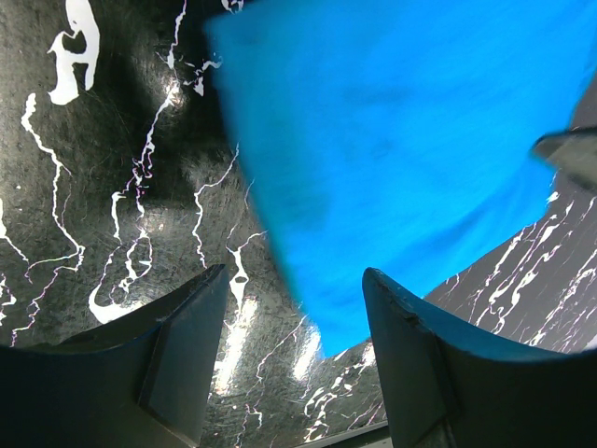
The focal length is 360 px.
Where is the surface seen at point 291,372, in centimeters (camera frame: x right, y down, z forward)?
(-0.6, 11.0, 27.4)

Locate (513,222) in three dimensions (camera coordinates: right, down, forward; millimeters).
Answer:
(151, -3, 254)

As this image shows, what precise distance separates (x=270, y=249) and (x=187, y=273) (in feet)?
0.15

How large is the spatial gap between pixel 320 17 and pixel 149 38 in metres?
0.06

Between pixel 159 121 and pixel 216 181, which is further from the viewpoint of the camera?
pixel 216 181

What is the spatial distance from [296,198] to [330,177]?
1.9cm

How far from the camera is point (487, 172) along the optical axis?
0.22 meters

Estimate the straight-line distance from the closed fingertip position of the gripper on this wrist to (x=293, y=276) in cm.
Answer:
6.4

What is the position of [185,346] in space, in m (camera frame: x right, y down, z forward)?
(-0.031, 0.032, 0.097)

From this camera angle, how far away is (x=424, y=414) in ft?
0.26

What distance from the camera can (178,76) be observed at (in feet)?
0.45

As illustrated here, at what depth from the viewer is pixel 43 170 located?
13.2cm

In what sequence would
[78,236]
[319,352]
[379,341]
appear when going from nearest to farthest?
[379,341] → [78,236] → [319,352]

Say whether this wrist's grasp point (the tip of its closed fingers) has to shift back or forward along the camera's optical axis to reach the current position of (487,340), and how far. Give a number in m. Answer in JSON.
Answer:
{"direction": "back", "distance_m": 0.074}

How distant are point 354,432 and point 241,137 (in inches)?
14.25

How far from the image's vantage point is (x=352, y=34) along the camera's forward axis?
141 mm

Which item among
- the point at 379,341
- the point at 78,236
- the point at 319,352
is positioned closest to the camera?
the point at 379,341

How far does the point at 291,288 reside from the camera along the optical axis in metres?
0.23

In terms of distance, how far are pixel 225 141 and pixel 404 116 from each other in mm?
84

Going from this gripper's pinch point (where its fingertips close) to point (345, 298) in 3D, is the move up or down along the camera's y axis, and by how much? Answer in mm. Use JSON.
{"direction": "down", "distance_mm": 26}

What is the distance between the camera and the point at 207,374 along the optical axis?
4.77 inches

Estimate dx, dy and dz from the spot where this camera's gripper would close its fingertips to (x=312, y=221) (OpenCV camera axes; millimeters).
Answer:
(8, -22, 37)

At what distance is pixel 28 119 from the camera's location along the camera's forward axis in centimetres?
12.2

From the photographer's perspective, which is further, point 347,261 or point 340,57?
point 347,261

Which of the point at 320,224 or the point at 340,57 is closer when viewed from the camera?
the point at 340,57

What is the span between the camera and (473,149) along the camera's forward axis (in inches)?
8.09

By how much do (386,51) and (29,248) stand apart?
166mm
